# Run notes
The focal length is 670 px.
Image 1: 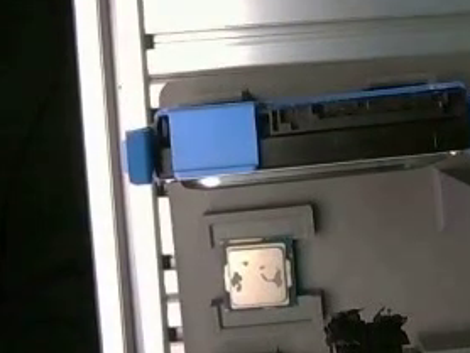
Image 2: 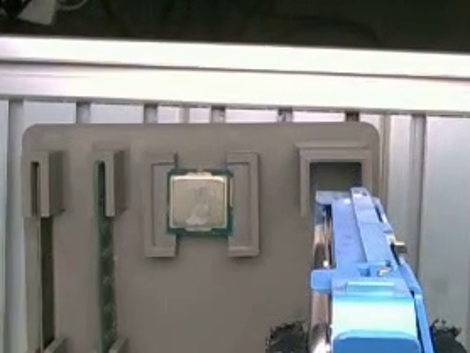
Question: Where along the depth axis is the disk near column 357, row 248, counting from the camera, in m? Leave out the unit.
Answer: 0.178

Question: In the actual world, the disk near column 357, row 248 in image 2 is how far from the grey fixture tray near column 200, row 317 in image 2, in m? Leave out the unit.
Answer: 0.238

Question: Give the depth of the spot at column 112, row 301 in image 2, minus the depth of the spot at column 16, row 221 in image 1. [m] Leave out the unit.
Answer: -0.824

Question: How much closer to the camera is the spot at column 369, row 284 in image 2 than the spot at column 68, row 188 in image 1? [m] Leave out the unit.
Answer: 1.064

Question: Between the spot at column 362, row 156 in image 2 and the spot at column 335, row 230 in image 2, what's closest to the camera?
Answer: spot at column 335, row 230 in image 2

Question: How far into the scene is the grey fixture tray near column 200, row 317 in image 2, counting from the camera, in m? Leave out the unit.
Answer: 0.402

